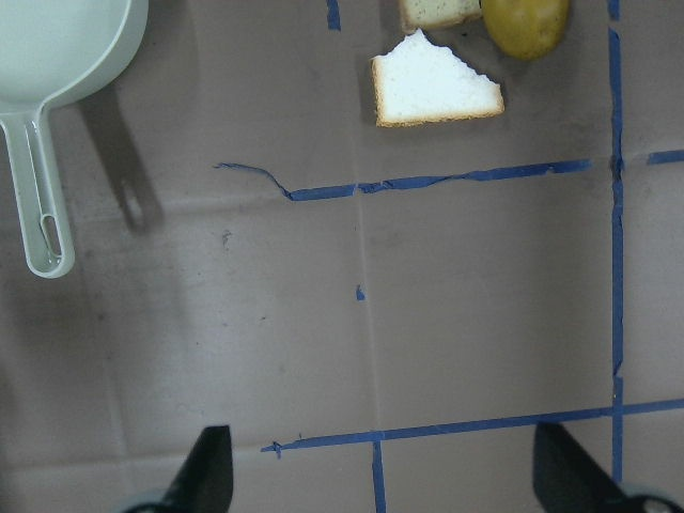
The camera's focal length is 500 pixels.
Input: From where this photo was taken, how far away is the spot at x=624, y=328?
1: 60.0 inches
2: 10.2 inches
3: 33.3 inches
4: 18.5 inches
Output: 4
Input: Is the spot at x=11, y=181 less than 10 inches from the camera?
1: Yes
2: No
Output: 2
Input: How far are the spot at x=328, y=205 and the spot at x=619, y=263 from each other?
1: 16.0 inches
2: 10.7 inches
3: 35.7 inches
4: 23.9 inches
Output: 2
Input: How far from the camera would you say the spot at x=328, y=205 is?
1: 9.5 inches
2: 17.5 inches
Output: 2
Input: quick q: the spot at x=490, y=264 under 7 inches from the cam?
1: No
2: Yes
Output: 1
